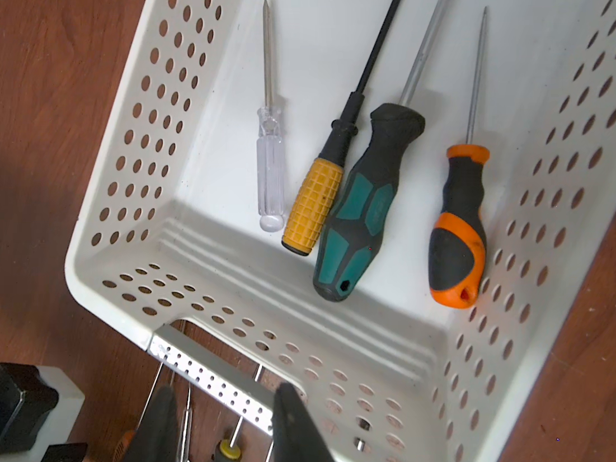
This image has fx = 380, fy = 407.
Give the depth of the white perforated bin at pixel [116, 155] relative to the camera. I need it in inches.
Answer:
Roughly 7.5 inches from the viewpoint.
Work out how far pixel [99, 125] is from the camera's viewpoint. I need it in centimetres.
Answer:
Roughly 27.7 centimetres.
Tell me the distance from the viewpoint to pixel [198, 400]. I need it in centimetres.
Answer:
It's 27.2 centimetres away.
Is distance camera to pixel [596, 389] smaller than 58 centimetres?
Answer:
Yes
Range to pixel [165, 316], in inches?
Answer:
Depth: 7.9 inches.
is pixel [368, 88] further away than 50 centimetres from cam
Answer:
No
